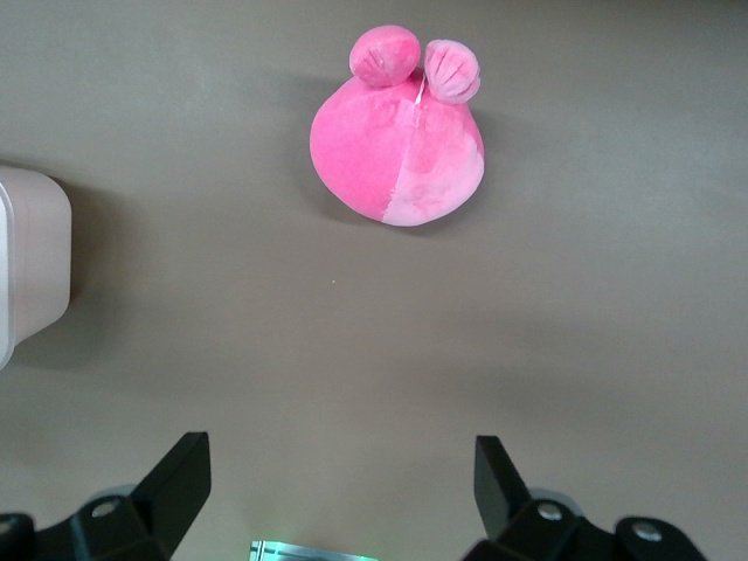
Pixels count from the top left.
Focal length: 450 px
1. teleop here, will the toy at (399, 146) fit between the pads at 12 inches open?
Yes
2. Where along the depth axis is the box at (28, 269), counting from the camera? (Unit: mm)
468 millimeters
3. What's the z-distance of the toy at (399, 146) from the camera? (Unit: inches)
16.4 inches
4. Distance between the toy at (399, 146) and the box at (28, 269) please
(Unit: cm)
40.4 centimeters
